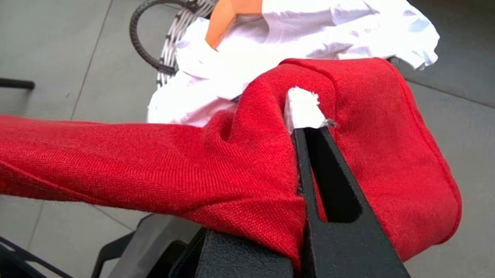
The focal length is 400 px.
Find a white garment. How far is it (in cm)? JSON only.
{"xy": [363, 24], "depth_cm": 52.5}
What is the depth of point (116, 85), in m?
1.153
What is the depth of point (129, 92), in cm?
113.1
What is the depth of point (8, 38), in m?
1.356
